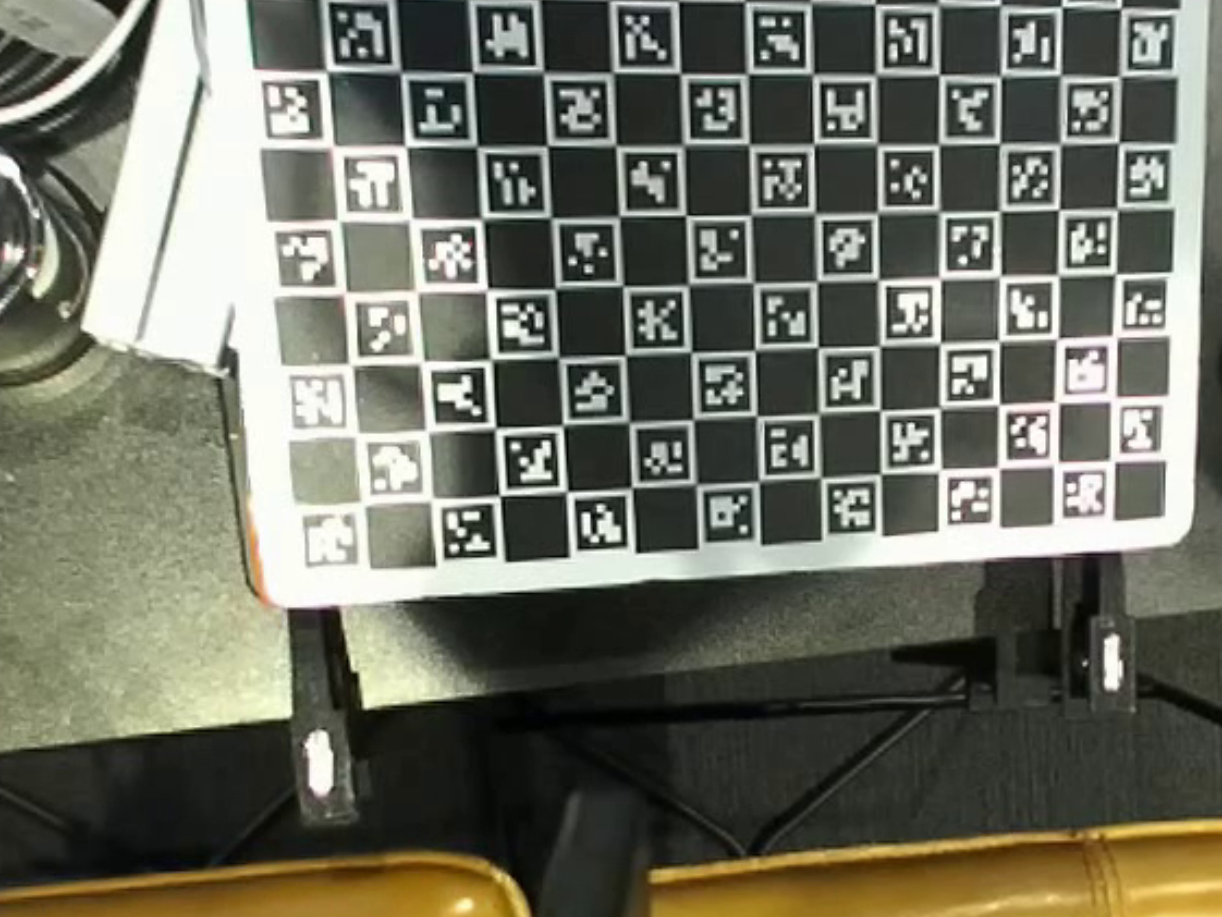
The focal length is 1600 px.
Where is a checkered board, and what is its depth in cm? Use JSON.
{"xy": [722, 242], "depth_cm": 47.9}
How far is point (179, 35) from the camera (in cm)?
46.2
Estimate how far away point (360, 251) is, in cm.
45.1
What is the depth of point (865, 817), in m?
1.378
